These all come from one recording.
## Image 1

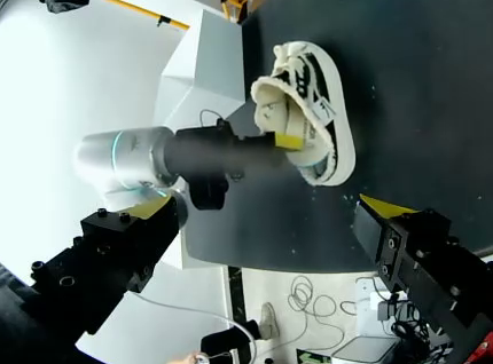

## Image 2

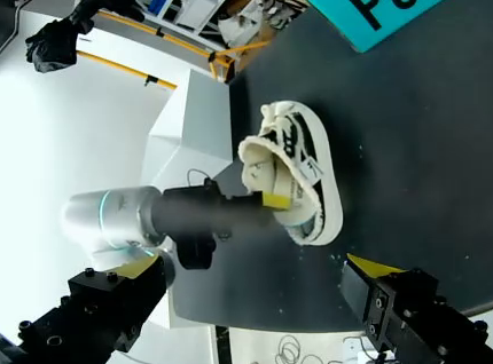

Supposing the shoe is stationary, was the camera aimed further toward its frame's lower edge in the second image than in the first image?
no

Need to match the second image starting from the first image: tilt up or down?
up

